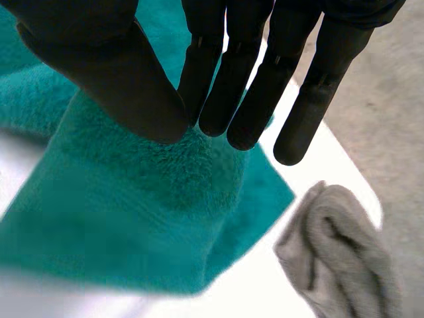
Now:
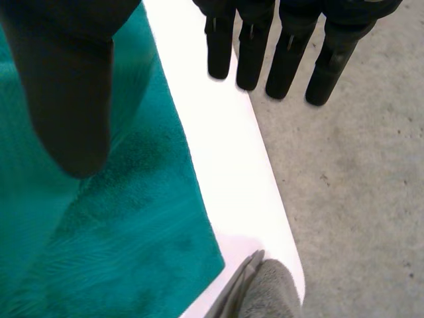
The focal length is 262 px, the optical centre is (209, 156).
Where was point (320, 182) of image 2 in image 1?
[366, 110]
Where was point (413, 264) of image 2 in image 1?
out of view
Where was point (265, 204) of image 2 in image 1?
[318, 144]
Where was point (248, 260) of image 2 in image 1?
[310, 189]
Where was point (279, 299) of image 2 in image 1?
[335, 202]
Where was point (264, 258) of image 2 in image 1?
[325, 185]
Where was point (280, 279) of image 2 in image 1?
[339, 194]
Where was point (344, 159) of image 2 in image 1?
[384, 81]
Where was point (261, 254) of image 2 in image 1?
[321, 183]
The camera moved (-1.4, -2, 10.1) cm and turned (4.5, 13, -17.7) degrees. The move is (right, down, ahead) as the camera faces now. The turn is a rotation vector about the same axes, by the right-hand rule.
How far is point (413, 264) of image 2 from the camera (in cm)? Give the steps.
In image 1: out of view, so can't triangulate
Depth ≈ 51.3 cm
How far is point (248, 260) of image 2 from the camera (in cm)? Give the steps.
In image 1: (310, 189)
Lens distortion: small
Corrected for the turn = (310, 189) rotated by (-4.5, -13, 17.7) degrees = (231, 227)
Shift in y = 227 - 260 = -33 px
Pixels from centre = 227 - 156 = 71 px
Depth = (focal length * move down - pixels from centre * move ahead) / shift = (262 * (-2) - 71 * 10.1) / (-33) = (-524 - 717.1) / (-33) = -1241.1 / (-33) = 37.6 cm
